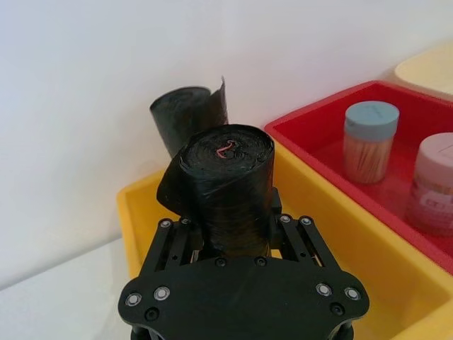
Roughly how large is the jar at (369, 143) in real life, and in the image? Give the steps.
Real size: about 9.0 cm
Endpoints: (367, 182), (373, 101)
Size in the image = sqrt((373 - 367)^2 + (182 - 101)^2) = 81 px
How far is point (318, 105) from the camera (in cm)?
35.5
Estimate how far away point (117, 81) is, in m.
0.26
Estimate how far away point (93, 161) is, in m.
0.29
